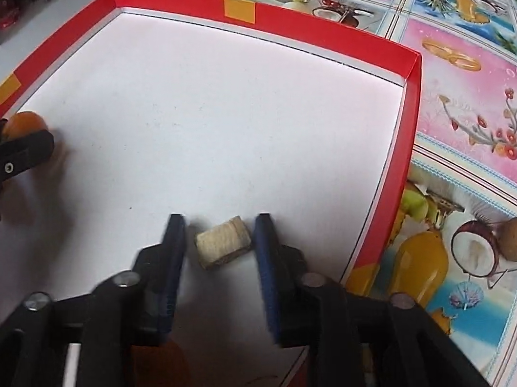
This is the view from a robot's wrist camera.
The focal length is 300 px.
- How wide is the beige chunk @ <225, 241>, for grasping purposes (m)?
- 0.021 m.
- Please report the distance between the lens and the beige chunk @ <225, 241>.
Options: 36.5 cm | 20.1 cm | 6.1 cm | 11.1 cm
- 11.1 cm
